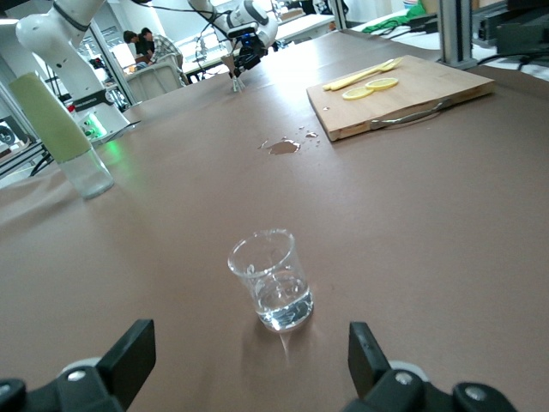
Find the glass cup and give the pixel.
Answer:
[272,280]

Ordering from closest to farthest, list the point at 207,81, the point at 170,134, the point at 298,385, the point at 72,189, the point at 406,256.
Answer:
the point at 298,385
the point at 406,256
the point at 72,189
the point at 170,134
the point at 207,81

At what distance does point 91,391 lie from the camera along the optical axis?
0.098 meters

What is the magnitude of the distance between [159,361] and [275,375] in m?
0.098

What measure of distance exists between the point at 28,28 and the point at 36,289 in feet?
2.812

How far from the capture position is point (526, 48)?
1.767 ft

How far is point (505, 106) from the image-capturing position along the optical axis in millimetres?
421

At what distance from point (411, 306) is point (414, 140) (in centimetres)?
26.5

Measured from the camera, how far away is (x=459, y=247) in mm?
252

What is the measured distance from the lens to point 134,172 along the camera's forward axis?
2.303 feet

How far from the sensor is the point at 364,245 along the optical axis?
0.288 metres

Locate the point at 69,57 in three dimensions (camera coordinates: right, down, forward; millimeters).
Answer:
(-630, -454, 998)

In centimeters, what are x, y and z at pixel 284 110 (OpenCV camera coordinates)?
(1.7, -21.7, 74.1)

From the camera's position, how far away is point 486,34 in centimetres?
65.6

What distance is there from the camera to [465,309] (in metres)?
0.209

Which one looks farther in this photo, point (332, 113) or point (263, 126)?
point (263, 126)

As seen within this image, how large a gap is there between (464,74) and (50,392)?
616 millimetres
